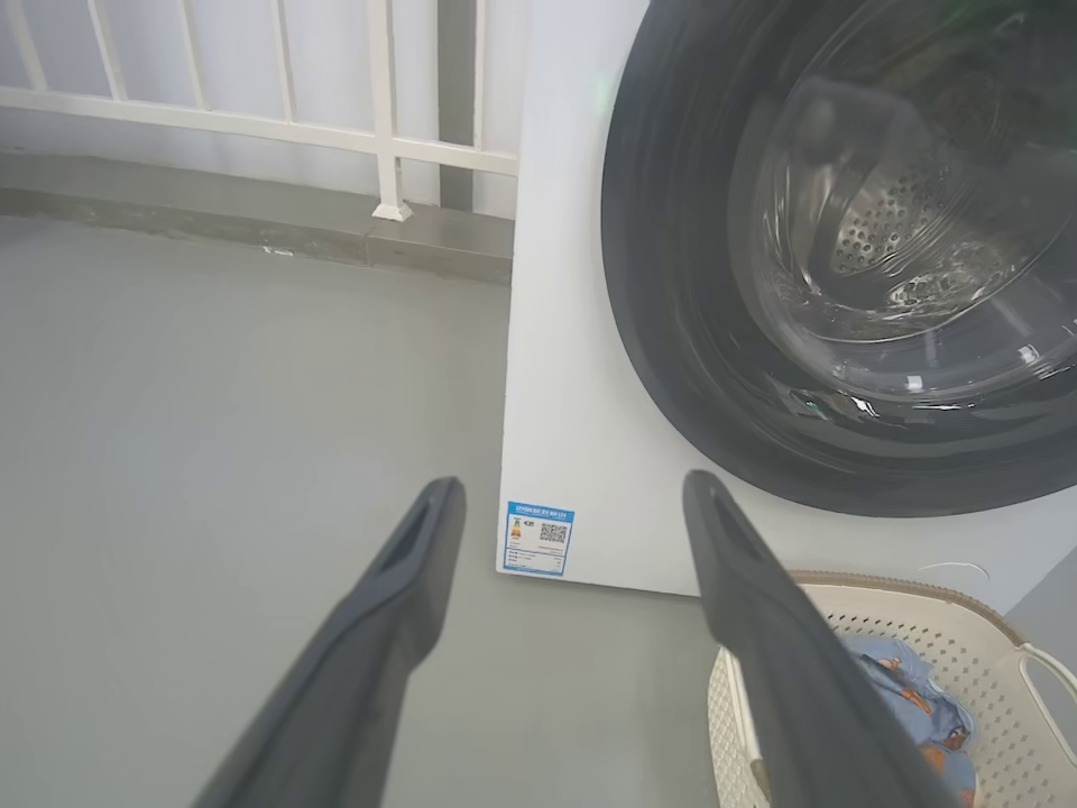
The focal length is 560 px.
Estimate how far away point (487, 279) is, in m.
1.106
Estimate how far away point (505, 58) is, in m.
0.965
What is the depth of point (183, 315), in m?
0.904
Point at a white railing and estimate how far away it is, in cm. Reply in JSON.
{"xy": [433, 149], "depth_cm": 103.9}
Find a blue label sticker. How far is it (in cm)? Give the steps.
Location: (537, 525)
Endpoints: (506, 535), (569, 544)
Size in the image = √((569 − 506)² + (544 − 535)²) = 64 px
Actual size ≈ 6.2 cm
Distance = focal length × actual size ÷ size in the image = 560 × 6.2 ÷ 64 = 54.2 cm
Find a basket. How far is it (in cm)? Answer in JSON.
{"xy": [1031, 772], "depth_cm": 42.4}
